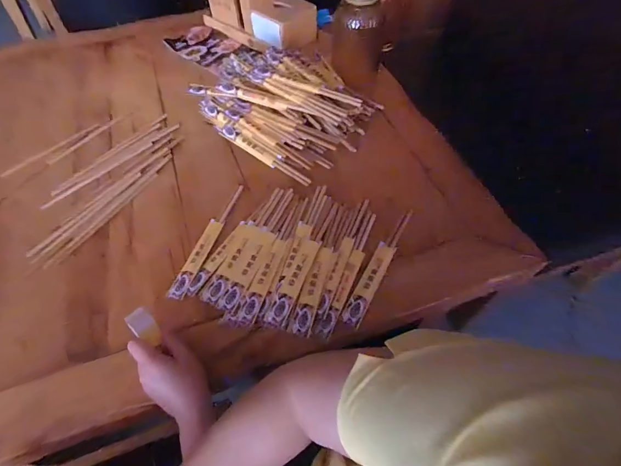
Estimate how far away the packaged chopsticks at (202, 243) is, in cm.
60.4
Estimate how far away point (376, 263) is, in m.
0.564
